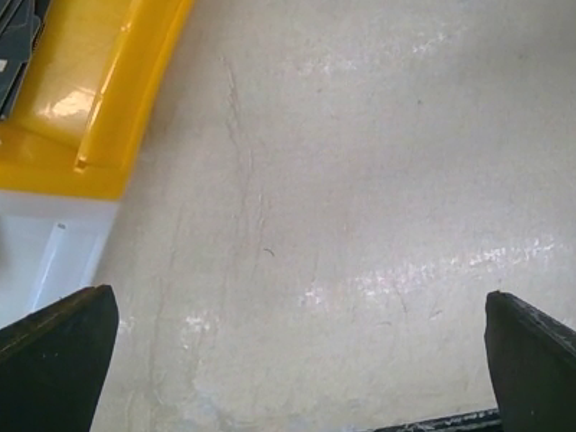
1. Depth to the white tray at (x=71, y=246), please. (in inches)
11.2 inches.
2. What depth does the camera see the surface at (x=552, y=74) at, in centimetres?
33.0 centimetres.
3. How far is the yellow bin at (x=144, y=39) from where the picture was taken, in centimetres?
26.6 centimetres.
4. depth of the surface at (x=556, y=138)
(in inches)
13.3 inches.
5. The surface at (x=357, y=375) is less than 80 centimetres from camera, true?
Yes.
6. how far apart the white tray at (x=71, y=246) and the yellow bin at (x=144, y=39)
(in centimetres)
9.8 centimetres.
